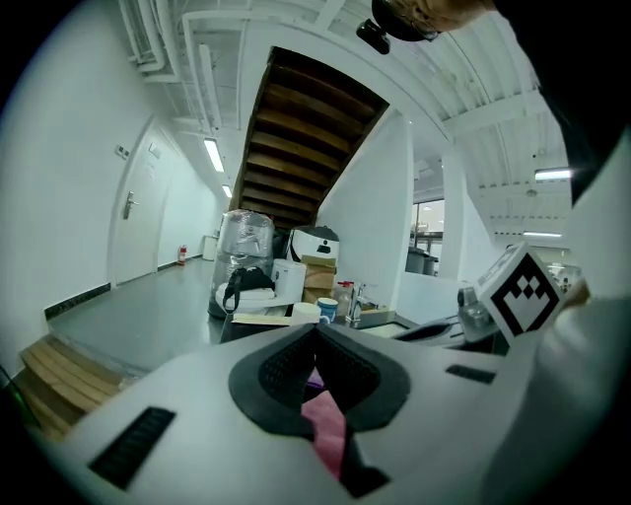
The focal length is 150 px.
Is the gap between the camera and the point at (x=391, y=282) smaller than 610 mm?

nope

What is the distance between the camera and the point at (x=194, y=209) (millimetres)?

~3009 mm

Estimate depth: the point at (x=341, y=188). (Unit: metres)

~2.095 m

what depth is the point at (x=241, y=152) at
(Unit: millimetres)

~2557 mm

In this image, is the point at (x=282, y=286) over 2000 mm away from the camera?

nope

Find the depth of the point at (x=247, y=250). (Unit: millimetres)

~1337 mm

